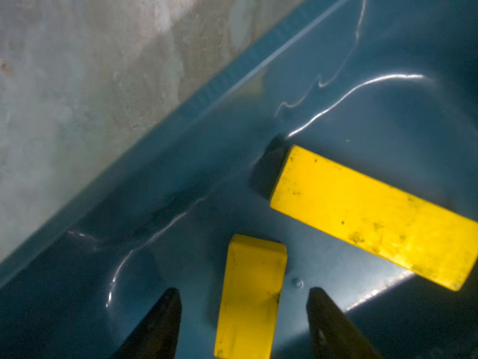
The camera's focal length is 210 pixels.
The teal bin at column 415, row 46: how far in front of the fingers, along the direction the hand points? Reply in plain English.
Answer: Roughly 3.2 cm.
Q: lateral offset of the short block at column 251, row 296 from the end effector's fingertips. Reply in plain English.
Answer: 0.3 cm right or so.
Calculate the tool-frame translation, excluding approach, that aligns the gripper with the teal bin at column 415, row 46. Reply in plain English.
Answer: The gripper should go 6.7 cm right and 9.4 cm up.
